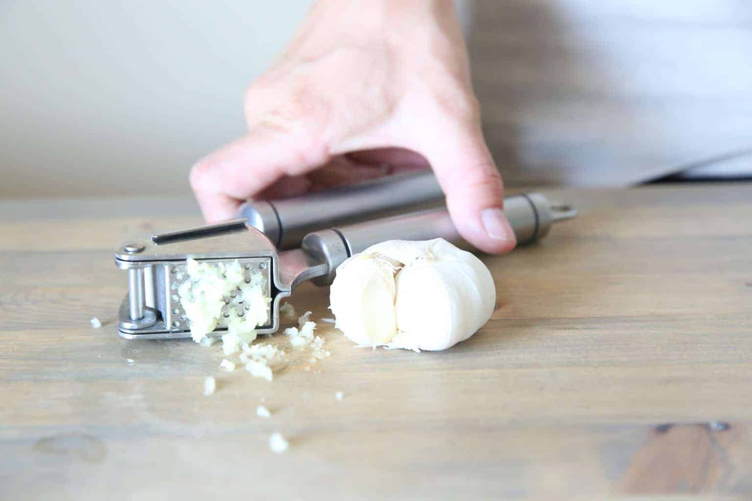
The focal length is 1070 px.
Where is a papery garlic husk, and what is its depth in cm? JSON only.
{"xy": [412, 295], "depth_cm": 36.2}
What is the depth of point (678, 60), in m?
0.553
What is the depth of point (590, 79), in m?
0.559
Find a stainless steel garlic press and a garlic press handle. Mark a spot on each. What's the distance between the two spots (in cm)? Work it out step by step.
Stainless steel garlic press: at (280, 264), depth ≈ 39.1 cm
Garlic press handle: at (429, 228), depth ≈ 42.4 cm
Gap across the image ≈ 5.7 cm
Depth gap = 42.4 - 39.1 = 3.3 cm
Distance = sqrt(gap across the image^2 + depth gap^2) = sqrt(5.7^2 + 3.3^2) = 6.6 cm
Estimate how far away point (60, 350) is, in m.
0.372
